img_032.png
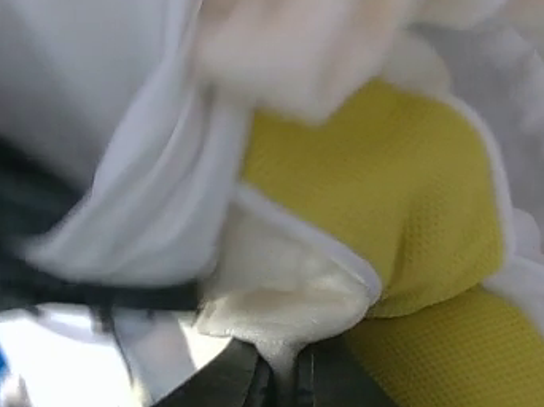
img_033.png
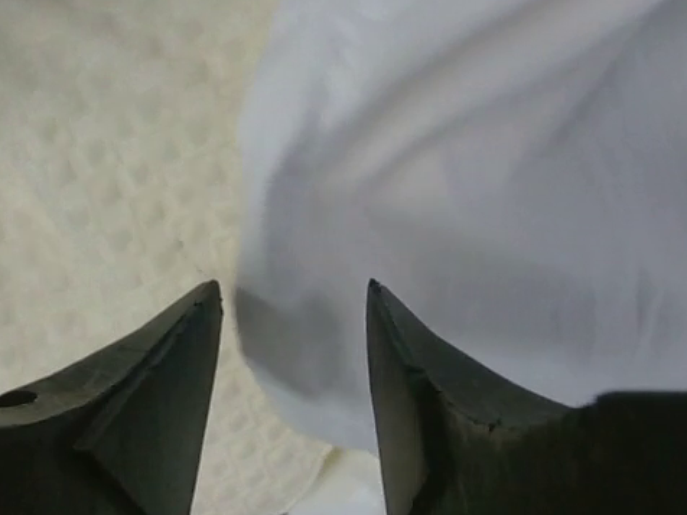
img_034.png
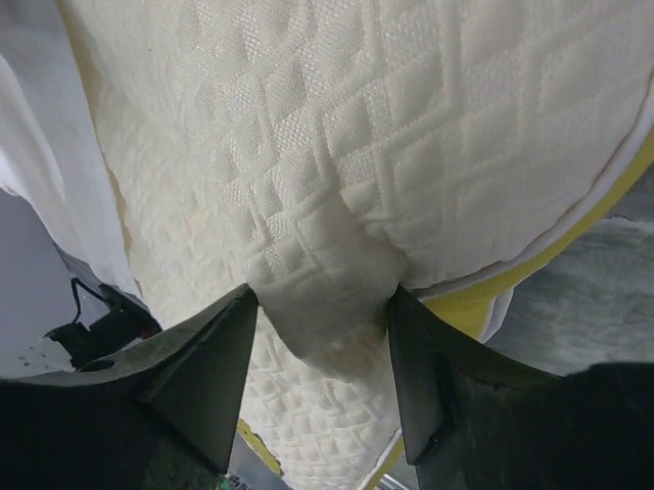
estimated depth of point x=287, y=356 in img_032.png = 10 cm
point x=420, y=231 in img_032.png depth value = 11 cm
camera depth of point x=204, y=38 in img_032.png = 10 cm
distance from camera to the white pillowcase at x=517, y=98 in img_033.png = 17 cm
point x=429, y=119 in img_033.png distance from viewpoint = 17 cm
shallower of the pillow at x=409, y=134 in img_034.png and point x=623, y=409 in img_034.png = Point x=623, y=409 in img_034.png
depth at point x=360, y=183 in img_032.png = 10 cm
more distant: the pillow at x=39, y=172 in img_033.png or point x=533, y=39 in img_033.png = The pillow at x=39, y=172 in img_033.png
